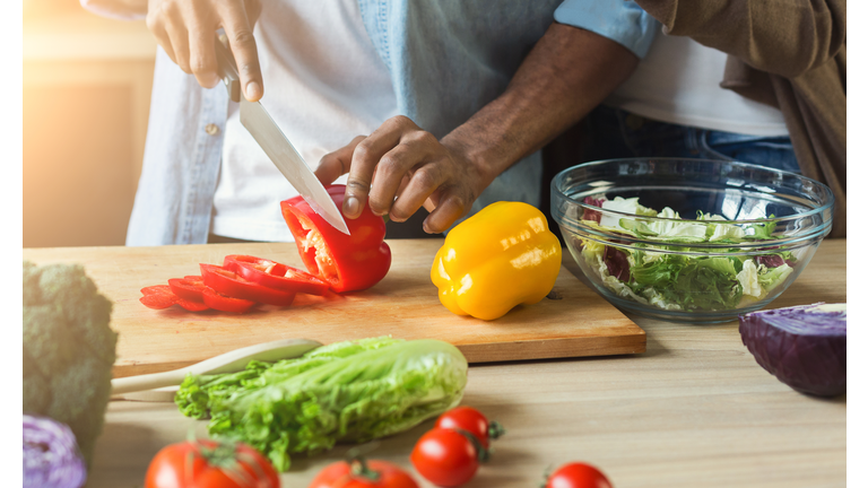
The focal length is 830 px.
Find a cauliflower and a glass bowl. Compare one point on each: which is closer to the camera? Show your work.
Cauliflower: pixel (68, 349), depth: about 49.3 cm
Glass bowl: pixel (689, 233), depth: about 67.9 cm
Compare the depths: 49.3 < 67.9
Closer to the camera: cauliflower
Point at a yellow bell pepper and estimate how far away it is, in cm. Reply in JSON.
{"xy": [496, 261], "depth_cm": 69.2}
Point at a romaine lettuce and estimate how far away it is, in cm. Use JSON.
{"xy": [332, 397], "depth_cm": 50.8}
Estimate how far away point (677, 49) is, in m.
0.974
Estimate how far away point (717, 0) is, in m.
0.743
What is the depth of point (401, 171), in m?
0.713
